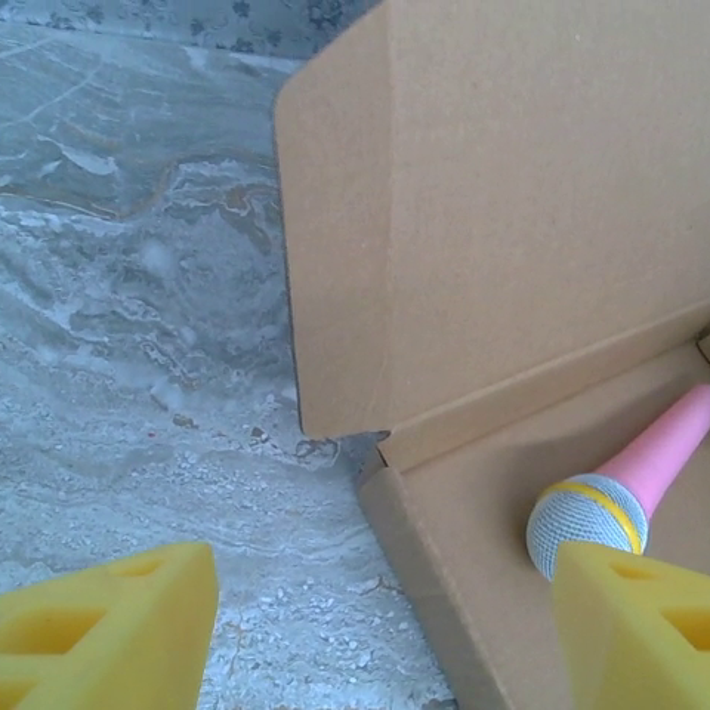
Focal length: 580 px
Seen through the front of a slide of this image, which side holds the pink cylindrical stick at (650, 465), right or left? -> right
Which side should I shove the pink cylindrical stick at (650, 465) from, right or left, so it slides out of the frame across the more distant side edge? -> right
